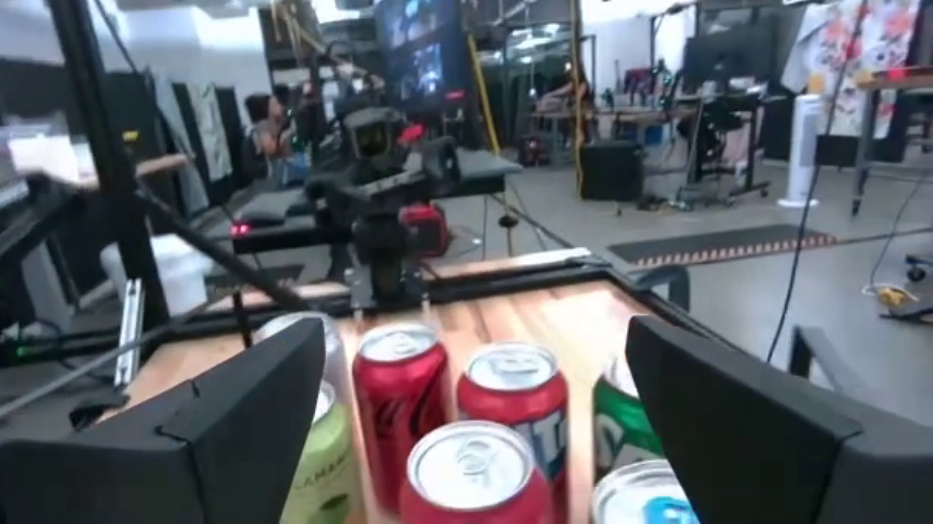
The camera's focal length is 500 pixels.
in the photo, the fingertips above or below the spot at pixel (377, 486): above
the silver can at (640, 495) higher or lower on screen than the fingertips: lower
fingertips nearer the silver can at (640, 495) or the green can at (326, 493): the silver can
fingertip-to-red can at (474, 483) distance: 0.123m
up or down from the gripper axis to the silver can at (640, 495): down
